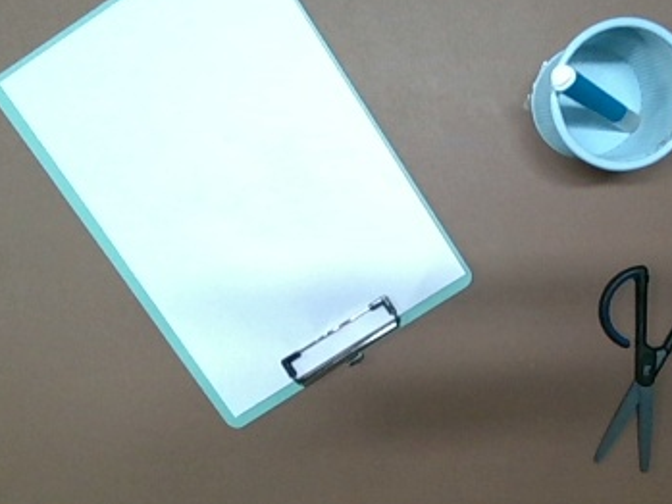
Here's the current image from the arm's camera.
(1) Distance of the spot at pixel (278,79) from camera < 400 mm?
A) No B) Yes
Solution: A
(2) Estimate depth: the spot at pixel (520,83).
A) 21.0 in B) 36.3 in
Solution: A
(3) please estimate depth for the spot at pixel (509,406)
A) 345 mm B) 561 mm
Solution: B
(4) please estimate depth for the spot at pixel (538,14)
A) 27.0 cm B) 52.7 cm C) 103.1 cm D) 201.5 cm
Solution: B
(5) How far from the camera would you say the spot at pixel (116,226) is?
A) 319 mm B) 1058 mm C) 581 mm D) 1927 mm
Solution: C
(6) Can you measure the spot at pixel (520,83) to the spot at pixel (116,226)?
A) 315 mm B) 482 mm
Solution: A
